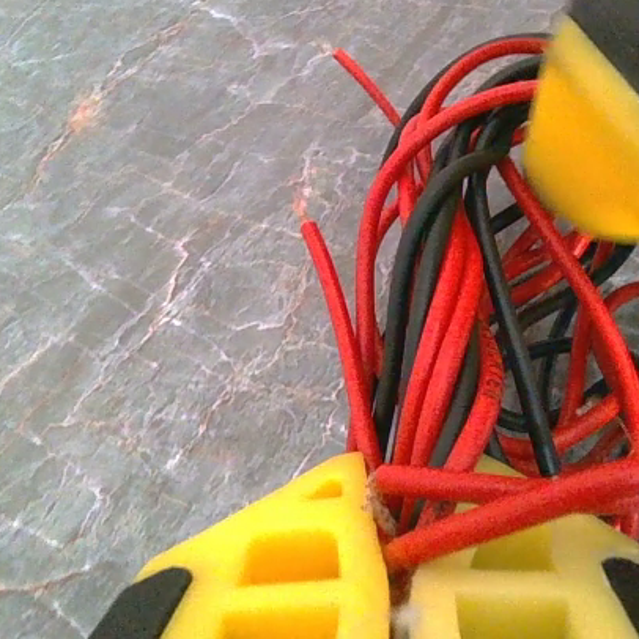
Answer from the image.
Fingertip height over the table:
44 millimetres
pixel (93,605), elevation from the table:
0 millimetres
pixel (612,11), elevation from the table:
95 millimetres
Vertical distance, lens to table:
142 millimetres
